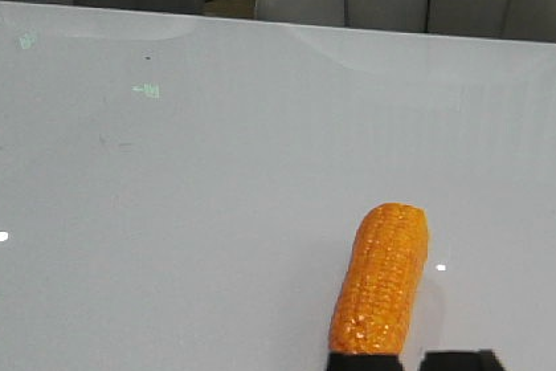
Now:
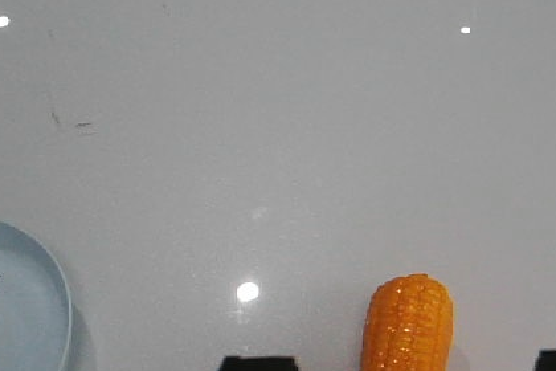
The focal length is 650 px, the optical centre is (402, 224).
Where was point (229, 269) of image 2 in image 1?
[239, 225]
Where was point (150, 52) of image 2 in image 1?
[185, 110]
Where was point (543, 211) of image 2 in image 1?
[504, 205]
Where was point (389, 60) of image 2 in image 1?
[379, 123]
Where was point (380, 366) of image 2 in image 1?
[368, 243]
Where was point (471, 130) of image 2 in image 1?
[445, 161]
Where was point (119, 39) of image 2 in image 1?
[160, 103]
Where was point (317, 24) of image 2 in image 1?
[321, 103]
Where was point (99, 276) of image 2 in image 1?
[127, 223]
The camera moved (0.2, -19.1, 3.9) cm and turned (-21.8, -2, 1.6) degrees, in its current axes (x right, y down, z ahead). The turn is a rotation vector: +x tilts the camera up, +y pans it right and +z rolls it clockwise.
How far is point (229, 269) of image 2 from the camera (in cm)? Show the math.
Same point in image 1: (239, 225)
Lens distortion: small
With the camera's turn undone = (239, 225) rotated by (21.8, 2, -1.6) degrees = (248, -29)
Parallax in y = -29 − 269 = -298 px
Pixels from centre = -29 − 224 = -253 px
Depth = (focal length × move down − pixels from centre × move ahead) / parallax = (650 × (-19.1) − (-253) × 3.9) / (-298) = (-12415 − (-986.7)) / (-298) = -11428.3 / (-298) = 38.3 cm
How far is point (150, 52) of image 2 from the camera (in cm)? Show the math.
Same point in image 1: (185, 110)
Lens distortion: small
With the camera's turn undone = (185, 110) rotated by (21.8, 2, -1.6) degrees = (172, -167)
Parallax in y = -167 − 52 = -219 px
Pixels from centre = -167 − 224 = -391 px
Depth = (focal length × move down − pixels from centre × move ahead) / parallax = (650 × (-19.1) − (-391) × 3.9) / (-219) = (-12415 − (-1524.9)) / (-219) = -10890.1 / (-219) = 49.7 cm
